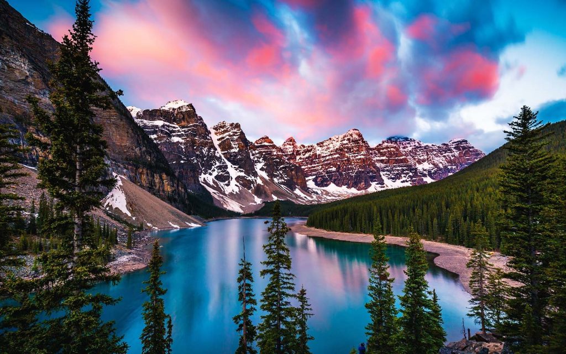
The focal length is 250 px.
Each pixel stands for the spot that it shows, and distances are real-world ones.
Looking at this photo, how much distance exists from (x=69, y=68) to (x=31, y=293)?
125 feet

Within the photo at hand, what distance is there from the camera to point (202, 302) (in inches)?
1431

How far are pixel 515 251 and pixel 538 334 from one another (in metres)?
4.39

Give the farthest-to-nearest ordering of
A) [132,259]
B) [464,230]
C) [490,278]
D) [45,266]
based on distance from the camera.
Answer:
[464,230], [132,259], [490,278], [45,266]

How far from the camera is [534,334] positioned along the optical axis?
13195 mm

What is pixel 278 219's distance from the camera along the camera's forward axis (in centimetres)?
1766

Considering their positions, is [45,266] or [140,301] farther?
[140,301]

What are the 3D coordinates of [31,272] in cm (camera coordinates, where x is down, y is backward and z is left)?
(1321, -3475, 3489)

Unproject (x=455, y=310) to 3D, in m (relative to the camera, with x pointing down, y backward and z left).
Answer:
(16.82, -31.73, -21.79)

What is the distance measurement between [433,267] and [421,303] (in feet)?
139

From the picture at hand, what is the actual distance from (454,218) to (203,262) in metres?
71.6

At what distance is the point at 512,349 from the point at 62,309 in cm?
2220

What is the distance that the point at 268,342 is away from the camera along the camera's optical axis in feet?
52.4

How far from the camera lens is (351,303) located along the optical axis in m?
35.1

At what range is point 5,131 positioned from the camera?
10.4m

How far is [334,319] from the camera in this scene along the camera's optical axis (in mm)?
30750

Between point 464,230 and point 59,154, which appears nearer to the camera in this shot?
point 59,154

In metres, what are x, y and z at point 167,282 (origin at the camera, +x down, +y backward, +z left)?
(18.73, -44.59, 20.50)

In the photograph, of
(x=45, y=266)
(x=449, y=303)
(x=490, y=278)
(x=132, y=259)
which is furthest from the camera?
(x=132, y=259)

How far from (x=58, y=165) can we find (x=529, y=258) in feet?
77.9

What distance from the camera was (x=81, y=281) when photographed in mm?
9023

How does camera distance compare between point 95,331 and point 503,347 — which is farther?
point 503,347

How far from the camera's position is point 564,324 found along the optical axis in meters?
10.5
